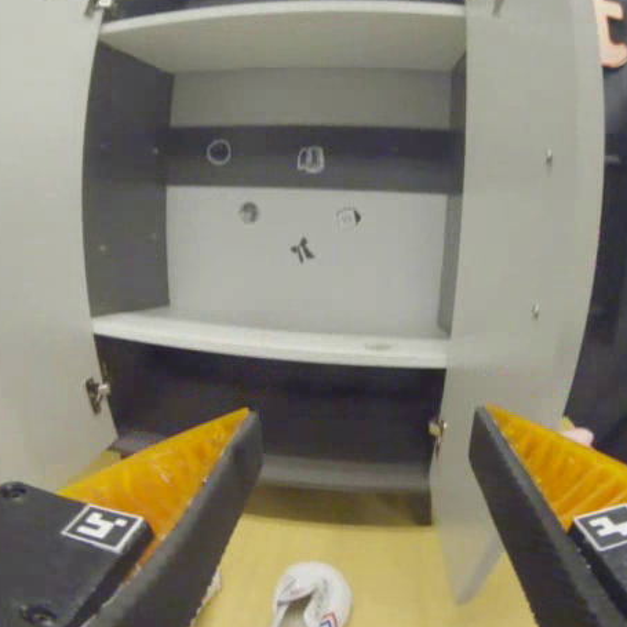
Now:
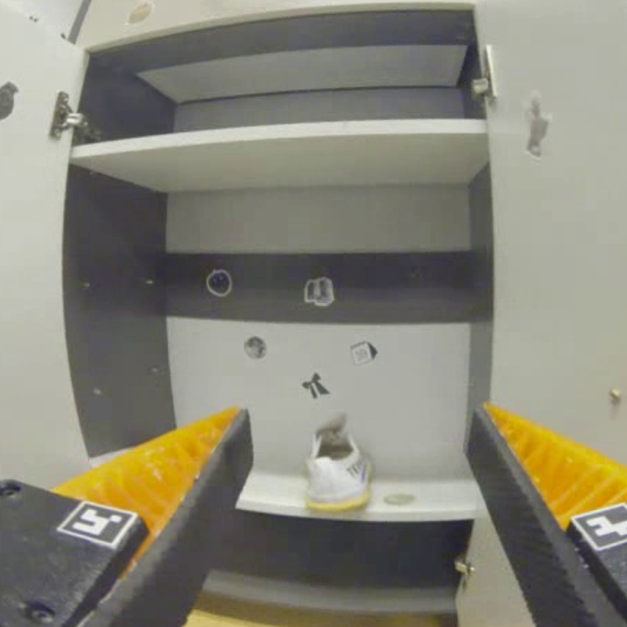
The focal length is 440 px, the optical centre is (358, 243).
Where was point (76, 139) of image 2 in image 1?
[105, 18]
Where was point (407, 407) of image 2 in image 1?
[384, 271]
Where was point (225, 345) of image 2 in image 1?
[221, 211]
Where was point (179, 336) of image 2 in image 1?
[178, 203]
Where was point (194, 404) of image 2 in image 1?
[189, 270]
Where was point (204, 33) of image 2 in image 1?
out of view
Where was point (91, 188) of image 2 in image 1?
[113, 61]
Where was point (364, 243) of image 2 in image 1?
[353, 119]
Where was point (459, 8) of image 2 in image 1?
out of view
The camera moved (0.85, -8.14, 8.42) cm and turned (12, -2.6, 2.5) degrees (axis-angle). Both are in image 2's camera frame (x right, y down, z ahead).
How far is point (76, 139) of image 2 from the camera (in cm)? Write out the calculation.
Same point in image 1: (105, 18)
Lens distortion: too large to triangulate
Estimated depth ≈ 44.2 cm
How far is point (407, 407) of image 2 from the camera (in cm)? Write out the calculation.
Same point in image 1: (384, 271)
Lens distortion: too large to triangulate
Estimated depth ≈ 63.3 cm
